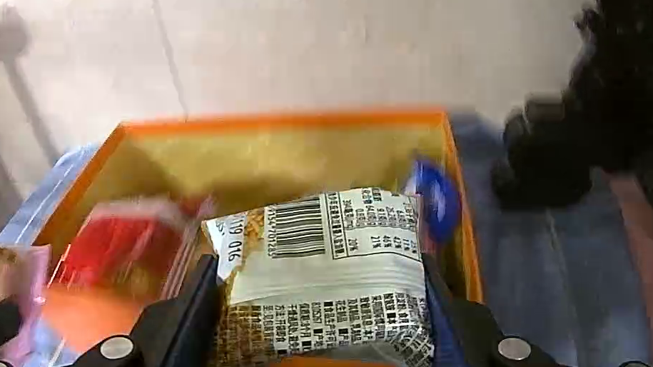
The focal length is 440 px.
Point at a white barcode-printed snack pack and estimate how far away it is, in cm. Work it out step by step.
Location: (321, 273)
Endpoints: (225, 294), (425, 290)
Size in pixels = sqrt((425 - 225)^2 + (294 - 290)^2) = 200 px
Actual size ≈ 5.0 cm
Depth = focal length * actual size / size in pixels = 440 * 5.0 / 200 = 11.0 cm
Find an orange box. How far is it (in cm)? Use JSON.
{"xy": [250, 163], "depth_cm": 42.4}
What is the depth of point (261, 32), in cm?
44.9
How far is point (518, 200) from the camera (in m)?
0.40
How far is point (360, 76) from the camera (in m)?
0.46
